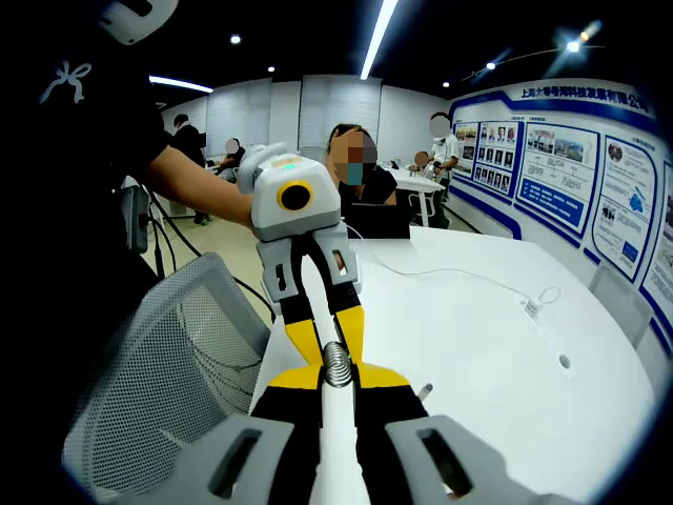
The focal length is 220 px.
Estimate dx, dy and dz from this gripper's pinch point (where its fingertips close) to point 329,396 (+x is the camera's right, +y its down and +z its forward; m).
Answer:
(-0.018, 0.116, 0.128)

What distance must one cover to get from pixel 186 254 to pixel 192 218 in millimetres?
1445

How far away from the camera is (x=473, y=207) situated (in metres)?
3.203

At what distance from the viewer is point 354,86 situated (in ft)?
11.731

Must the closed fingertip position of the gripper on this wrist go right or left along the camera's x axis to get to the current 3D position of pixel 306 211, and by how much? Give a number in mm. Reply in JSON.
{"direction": "left", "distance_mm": 32}

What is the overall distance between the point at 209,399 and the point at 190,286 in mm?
159

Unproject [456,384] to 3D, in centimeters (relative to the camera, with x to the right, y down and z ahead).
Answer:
(17.5, 18.6, 26.2)

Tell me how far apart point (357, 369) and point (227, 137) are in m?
5.469

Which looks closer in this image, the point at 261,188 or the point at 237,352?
the point at 261,188

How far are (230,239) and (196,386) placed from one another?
255.0cm

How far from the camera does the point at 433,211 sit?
2.338 metres

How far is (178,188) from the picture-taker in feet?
0.877

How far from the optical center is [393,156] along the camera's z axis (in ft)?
14.072

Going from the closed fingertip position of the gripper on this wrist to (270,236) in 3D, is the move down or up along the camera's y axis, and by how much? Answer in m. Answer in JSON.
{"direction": "up", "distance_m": 0.083}

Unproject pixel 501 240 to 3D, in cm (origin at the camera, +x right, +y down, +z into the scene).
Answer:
(72.5, -9.3, 80.9)

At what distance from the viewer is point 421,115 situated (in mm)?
3794

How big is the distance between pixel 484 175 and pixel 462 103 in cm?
173.1

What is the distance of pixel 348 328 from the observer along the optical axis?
16.5 centimetres

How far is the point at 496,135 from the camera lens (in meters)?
2.268

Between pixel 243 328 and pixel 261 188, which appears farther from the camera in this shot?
pixel 243 328

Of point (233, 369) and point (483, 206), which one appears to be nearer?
point (233, 369)

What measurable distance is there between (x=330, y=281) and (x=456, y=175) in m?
4.508

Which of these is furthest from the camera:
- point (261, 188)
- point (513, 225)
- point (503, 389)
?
point (513, 225)

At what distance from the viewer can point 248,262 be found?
6.613ft

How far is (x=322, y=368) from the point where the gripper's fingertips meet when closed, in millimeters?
24

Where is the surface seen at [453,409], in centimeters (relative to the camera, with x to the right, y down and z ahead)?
(15.6, 20.6, 22.6)

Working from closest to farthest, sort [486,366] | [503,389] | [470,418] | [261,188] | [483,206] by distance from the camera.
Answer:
1. [261,188]
2. [470,418]
3. [503,389]
4. [486,366]
5. [483,206]
